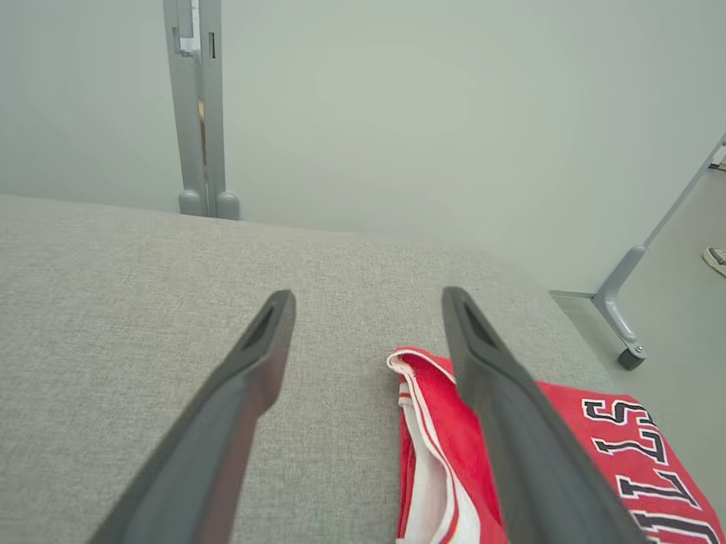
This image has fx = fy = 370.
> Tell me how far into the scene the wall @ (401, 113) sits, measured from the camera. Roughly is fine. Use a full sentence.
From the lens, the wall @ (401, 113) is about 63 centimeters away.
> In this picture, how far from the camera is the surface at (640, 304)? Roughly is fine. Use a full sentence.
From the lens, the surface at (640, 304) is about 123 centimeters away.
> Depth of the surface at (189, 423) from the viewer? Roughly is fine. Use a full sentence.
The surface at (189, 423) sits 7 centimeters from the camera.
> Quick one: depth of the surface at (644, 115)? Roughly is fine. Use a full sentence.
The surface at (644, 115) lies at roughly 68 centimeters from the camera.
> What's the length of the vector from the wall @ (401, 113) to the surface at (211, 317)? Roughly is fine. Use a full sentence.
A string stretched from the wall @ (401, 113) to the surface at (211, 317) would measure 50 centimeters.
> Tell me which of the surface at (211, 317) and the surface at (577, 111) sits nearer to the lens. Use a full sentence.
In the comparison between the surface at (211, 317) and the surface at (577, 111), the closer to the camera is the surface at (211, 317).
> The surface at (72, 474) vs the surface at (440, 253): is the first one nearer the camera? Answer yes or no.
Yes.
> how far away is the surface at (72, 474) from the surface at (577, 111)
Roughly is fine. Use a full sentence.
Measured point to point, the surface at (577, 111) and the surface at (72, 474) are 82 centimeters apart.
